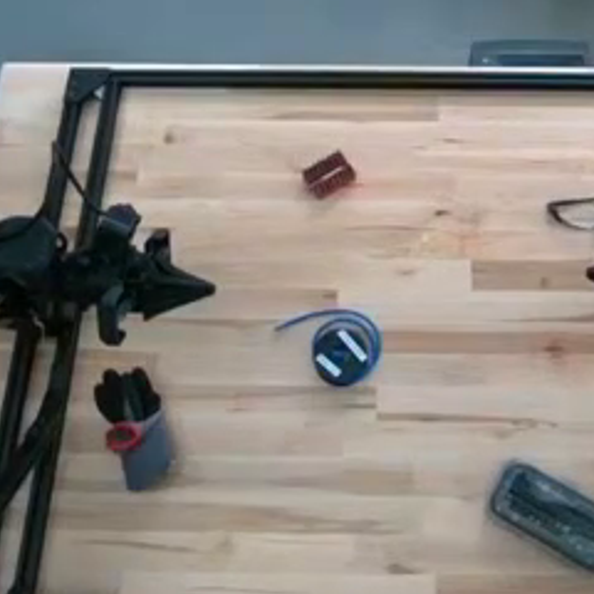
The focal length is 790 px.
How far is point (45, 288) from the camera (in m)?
0.857
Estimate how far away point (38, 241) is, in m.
0.791
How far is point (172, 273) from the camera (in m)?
0.881
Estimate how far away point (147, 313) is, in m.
0.861
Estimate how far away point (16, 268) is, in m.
0.785
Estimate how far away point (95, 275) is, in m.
0.855
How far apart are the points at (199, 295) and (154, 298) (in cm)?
4.9
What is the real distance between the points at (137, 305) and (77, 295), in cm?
6.8
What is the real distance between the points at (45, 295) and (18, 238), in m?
0.099
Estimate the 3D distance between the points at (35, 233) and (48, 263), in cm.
3.8
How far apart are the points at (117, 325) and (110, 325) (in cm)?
0.8
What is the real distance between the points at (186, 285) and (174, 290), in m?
0.015
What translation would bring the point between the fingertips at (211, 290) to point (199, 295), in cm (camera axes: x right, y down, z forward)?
-1.3, 0.5, -0.5
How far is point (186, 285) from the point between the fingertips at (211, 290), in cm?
2.9
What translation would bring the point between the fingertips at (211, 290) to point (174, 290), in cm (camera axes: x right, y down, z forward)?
-3.8, -0.2, -1.4
